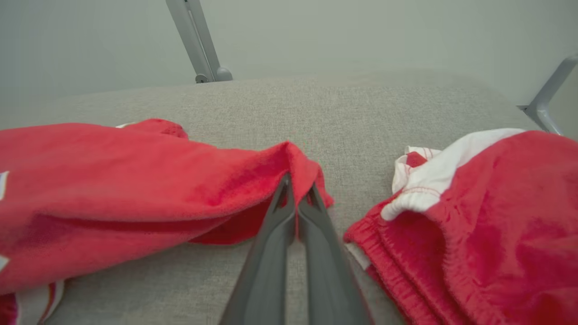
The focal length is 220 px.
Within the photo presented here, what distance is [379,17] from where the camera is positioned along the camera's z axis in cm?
49.9

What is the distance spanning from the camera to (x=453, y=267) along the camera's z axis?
9.4cm

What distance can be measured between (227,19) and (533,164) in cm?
59.3

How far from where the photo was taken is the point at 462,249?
3.84 inches

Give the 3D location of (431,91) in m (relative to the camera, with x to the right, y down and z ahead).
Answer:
(0.168, -0.083, 0.256)

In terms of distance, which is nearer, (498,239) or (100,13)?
(498,239)

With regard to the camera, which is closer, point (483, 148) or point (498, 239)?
point (498, 239)

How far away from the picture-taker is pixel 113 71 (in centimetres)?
60.5

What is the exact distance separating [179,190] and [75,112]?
27.7cm

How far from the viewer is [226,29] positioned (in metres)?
0.534

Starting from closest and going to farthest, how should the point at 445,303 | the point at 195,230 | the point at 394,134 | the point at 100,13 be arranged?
the point at 445,303 < the point at 195,230 < the point at 394,134 < the point at 100,13

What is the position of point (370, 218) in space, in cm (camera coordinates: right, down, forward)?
(4.7, 3.2, 12.7)

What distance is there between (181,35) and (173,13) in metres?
0.049

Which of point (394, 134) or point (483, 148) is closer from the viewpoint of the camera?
point (483, 148)

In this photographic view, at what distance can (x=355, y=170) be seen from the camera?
0.176 meters

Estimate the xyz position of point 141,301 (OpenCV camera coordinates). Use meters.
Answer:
(-0.084, 0.080, 0.125)

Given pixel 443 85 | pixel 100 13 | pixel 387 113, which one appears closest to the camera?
pixel 387 113

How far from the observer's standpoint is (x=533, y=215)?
9.9 centimetres

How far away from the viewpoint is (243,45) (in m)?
0.561

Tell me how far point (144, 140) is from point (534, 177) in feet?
0.791

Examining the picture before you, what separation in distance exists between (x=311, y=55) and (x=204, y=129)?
0.449m

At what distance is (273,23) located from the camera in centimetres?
52.0

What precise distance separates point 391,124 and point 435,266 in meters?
0.143
